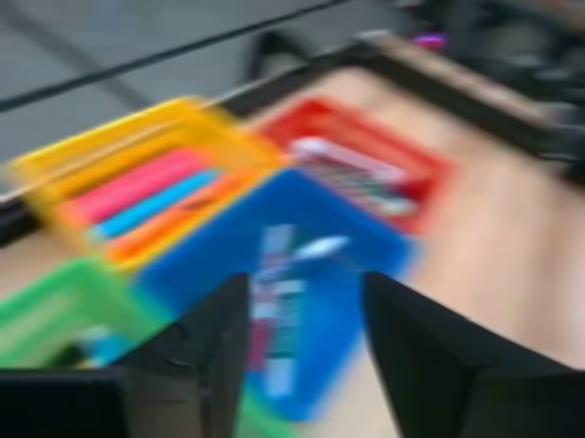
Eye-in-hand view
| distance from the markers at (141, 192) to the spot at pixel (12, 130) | 158 cm |
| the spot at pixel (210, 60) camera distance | 227 cm |
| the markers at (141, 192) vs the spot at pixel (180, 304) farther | The markers at (141, 192) |
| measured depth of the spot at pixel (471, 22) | 160 cm |
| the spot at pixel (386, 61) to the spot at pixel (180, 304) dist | 51 cm |
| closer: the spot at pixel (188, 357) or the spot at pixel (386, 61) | The spot at pixel (188, 357) |
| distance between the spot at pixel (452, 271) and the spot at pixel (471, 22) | 160 cm |
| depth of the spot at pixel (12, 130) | 149 cm |
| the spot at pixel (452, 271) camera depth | 35 cm |
